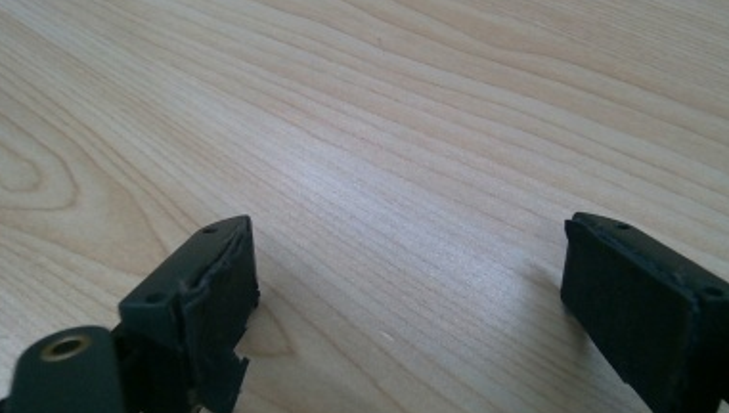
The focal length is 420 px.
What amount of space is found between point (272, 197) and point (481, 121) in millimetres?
69

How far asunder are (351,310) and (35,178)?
103mm

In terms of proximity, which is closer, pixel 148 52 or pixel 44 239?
pixel 44 239

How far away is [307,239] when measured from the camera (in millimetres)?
113

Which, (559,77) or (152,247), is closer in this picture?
(152,247)

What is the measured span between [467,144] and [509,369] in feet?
0.214

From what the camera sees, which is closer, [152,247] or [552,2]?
[152,247]

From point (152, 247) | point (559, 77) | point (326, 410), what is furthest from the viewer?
point (559, 77)

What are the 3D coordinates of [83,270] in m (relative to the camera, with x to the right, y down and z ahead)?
(-0.074, 0.017, 0.111)

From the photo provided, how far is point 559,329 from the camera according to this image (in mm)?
99

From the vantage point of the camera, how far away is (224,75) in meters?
0.145

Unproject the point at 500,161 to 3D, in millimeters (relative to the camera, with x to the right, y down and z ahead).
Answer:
(41, -13, 123)

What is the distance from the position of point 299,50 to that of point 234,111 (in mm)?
34

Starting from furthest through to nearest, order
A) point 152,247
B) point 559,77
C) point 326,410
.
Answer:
point 559,77, point 152,247, point 326,410

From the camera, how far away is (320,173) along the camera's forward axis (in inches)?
4.86

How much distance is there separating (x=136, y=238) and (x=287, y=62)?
7.6 cm

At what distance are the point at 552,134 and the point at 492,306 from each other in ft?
0.197

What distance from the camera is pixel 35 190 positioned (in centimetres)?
12.4

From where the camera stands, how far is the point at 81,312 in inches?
4.14

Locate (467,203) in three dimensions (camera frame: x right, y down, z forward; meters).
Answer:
(0.029, -0.001, 0.117)

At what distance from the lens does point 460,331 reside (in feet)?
0.326

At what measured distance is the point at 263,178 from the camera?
12.3 centimetres

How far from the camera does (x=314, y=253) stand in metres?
0.111
